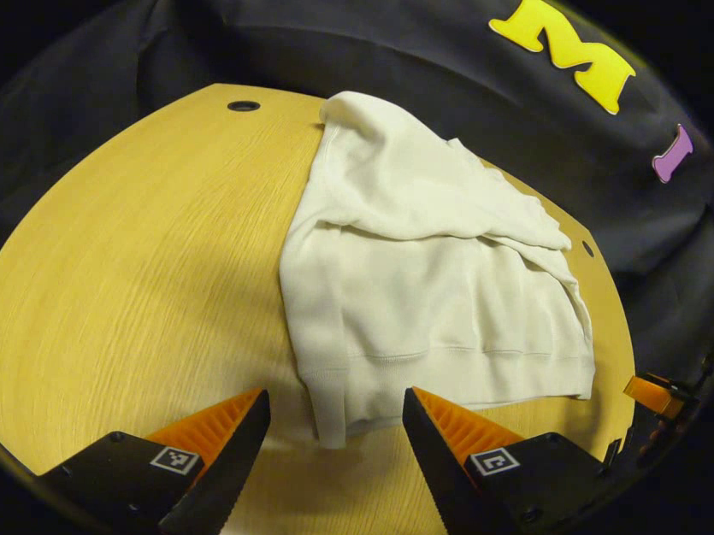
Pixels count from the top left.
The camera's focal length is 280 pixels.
I'd like the distance from the camera to pixel (255, 260). (in mm)
Approximately 191 millimeters.
Please compare pixel (327, 374) and the cream sweatshirt near (427, 279) and say which is nearer to the camera.
Pixel (327, 374).
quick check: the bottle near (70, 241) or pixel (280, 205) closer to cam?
No bottle in this image.
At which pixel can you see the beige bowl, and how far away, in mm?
Beige bowl not visible.
Point to the wooden table.
(139, 254)
